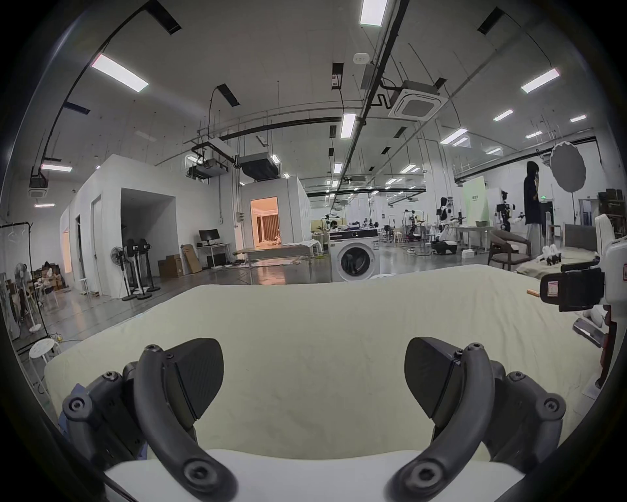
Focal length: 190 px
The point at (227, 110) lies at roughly 4613 mm from the camera.
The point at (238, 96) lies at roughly 4105 mm from the camera.
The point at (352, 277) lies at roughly 2179 mm from the camera.
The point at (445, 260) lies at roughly 3636 mm from the camera.
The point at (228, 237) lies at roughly 6383 mm from the camera.
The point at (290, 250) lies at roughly 2051 mm from the camera.
